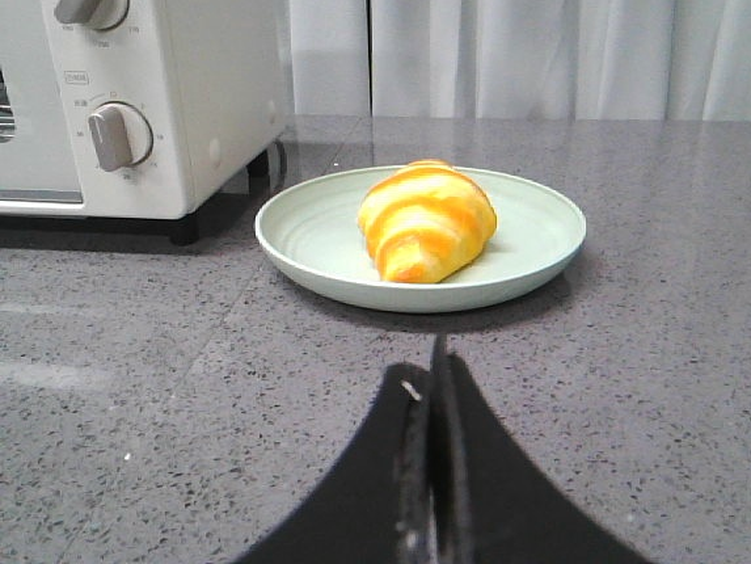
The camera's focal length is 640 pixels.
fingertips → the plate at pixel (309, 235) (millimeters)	308
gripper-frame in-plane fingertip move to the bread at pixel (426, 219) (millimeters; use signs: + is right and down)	[1, 46]
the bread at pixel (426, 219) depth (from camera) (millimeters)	355
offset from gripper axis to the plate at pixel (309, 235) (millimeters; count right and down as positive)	[-73, 75]
